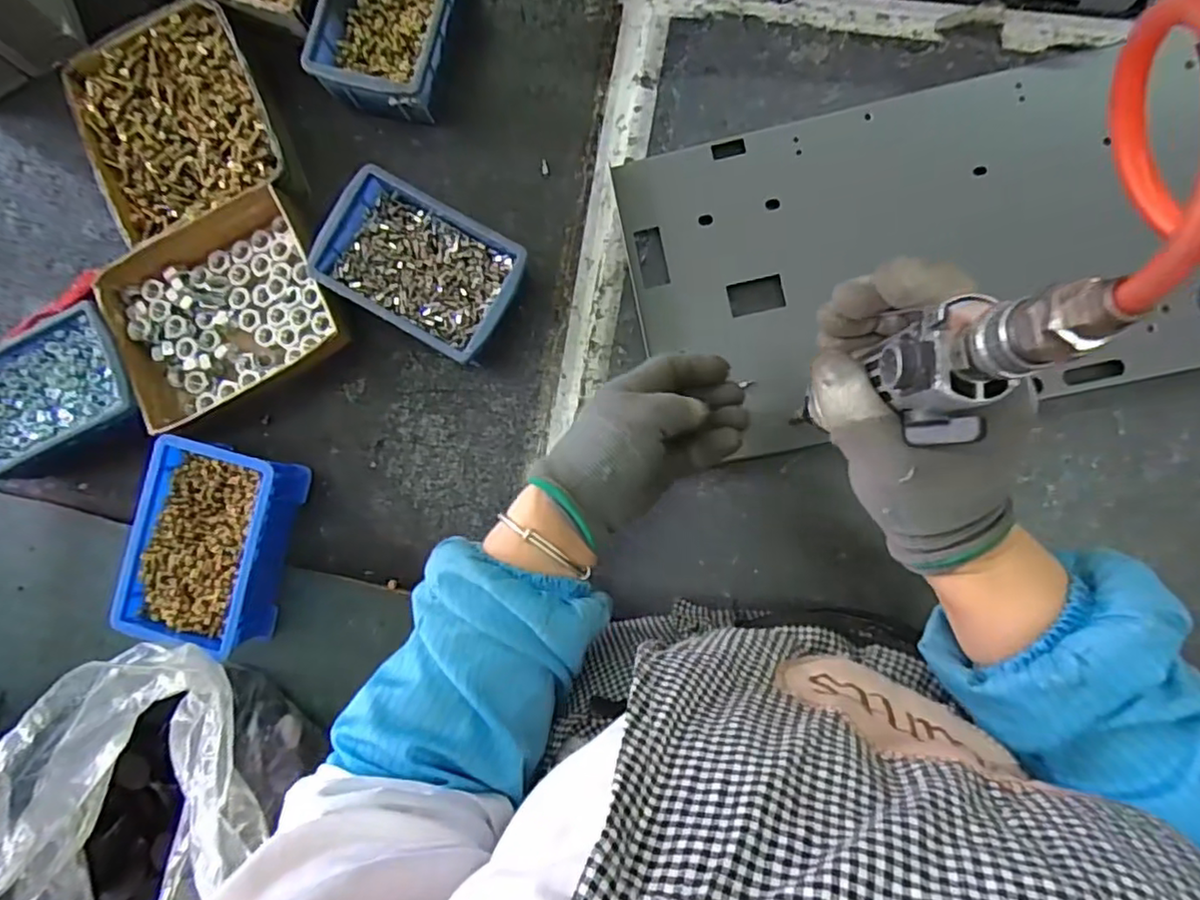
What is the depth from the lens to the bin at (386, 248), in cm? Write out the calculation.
Opposite edges: (328, 214), (506, 312)
True size across the line of sight: about 15.3 cm
Size in pixels = sqrt((506 - 328)^2 + (312 - 214)^2) = 203 px
Focal length: about 630 px
Depth = focal length * true size / size in pixels = 630 * 15.3 / 203 = 47.5 cm
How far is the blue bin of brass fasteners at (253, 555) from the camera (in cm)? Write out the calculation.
Opposite edges: (227, 448), (177, 644)
True size across the line of sight: about 15.0 cm
Size in pixels = sqrt((227 - 177)^2 + (644 - 448)^2) = 202 px
Depth = focal length * true size / size in pixels = 630 * 15.0 / 202 = 46.8 cm
